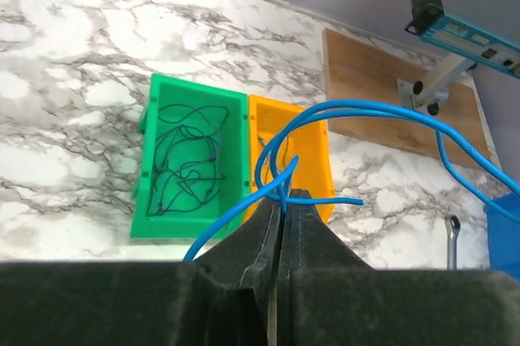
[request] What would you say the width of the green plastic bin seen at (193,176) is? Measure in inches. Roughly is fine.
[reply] 5
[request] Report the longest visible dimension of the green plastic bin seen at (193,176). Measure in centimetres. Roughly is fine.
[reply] 18
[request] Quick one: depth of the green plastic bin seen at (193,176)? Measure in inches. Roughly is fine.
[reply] 20
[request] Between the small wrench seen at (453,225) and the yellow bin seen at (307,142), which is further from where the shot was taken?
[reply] small wrench
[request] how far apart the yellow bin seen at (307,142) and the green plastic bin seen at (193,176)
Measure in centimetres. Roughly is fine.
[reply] 17
